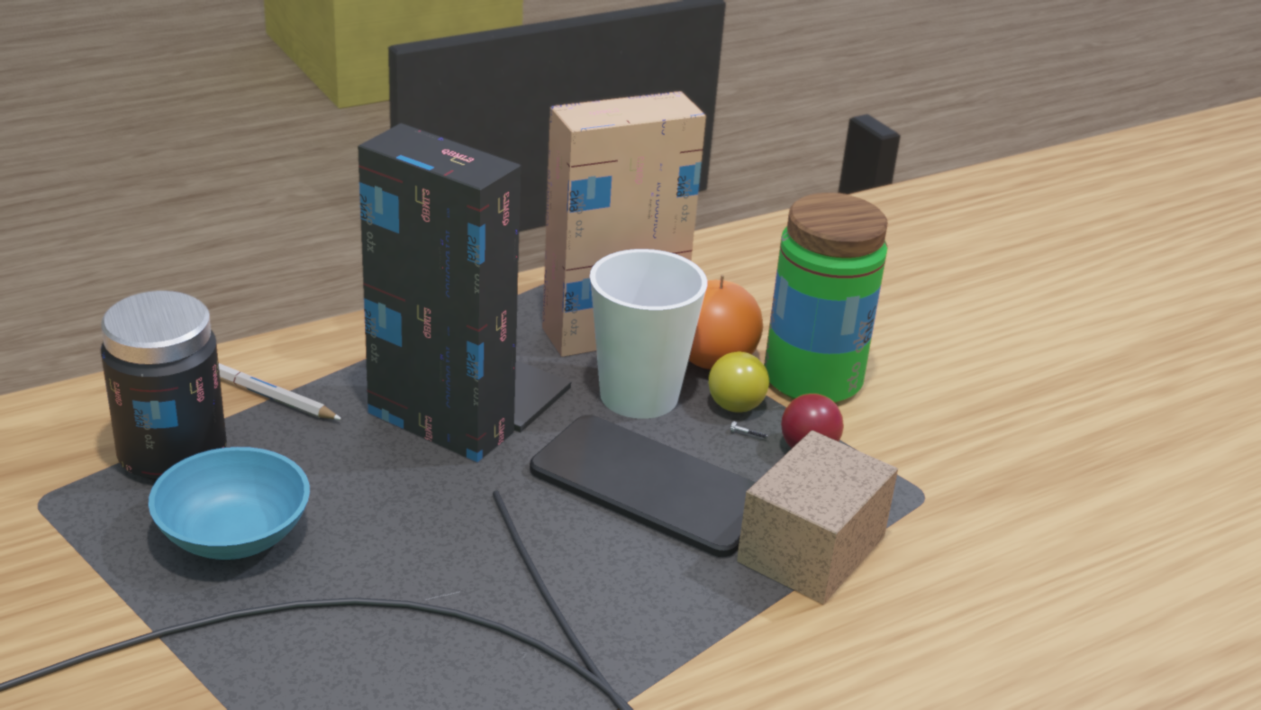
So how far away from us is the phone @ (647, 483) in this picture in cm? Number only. 92.9
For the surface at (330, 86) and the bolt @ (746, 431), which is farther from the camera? surface at (330, 86)
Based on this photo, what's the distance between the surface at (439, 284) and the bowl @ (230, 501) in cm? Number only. 17.8
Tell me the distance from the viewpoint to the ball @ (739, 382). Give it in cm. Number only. 98.6
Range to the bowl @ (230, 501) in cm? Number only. 89.6
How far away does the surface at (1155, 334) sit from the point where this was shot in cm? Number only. 112.9
